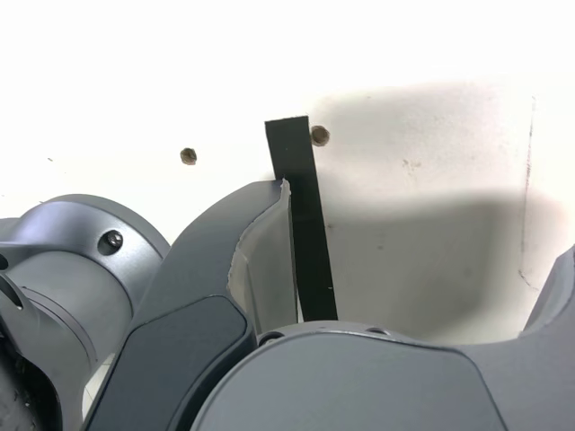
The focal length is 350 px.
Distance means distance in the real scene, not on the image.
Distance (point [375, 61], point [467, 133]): 2.0 inches
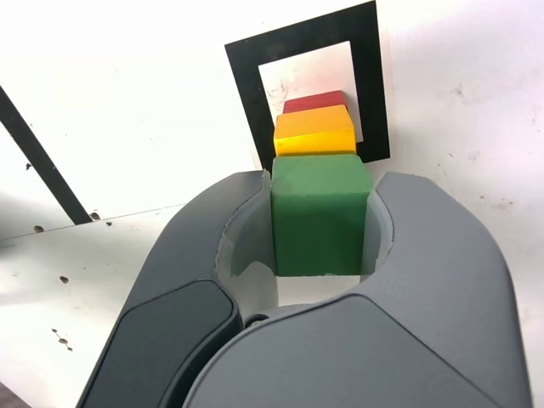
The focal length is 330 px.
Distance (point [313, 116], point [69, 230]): 10.4 inches
